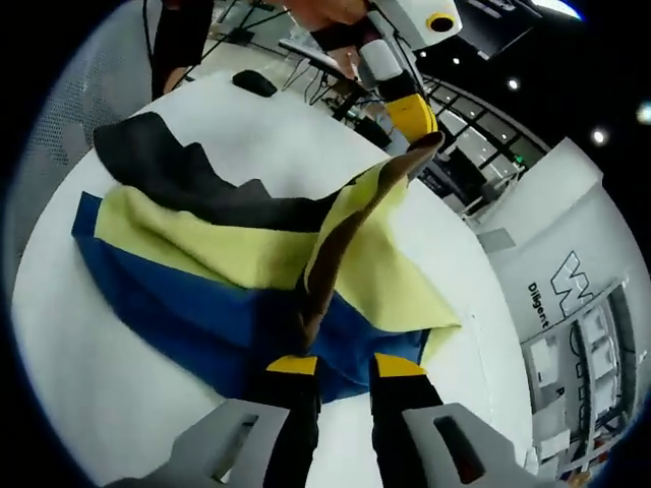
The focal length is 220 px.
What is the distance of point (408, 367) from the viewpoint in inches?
3.50

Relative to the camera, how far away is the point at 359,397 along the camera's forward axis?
5.01 inches

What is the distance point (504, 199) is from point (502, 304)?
1922 millimetres

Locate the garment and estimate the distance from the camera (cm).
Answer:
(254, 255), 11.9 cm

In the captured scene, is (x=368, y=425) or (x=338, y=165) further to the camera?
(x=338, y=165)

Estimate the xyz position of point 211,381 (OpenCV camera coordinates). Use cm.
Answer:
(-6.3, 6.4, 7.9)

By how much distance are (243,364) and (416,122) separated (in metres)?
0.182

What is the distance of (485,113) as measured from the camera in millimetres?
2754

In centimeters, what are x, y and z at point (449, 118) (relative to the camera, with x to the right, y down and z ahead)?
(239.6, -292.7, 349.8)

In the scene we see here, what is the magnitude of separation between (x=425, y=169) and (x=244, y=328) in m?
2.212

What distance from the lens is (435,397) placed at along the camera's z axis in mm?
64

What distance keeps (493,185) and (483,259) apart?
184.6cm

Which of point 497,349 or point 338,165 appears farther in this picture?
point 497,349

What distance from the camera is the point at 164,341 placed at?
0.239 ft

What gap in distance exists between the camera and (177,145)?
0.129m

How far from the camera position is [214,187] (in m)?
0.133

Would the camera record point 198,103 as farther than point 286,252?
Yes

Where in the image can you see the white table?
[62, 386]

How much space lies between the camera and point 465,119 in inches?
124.06
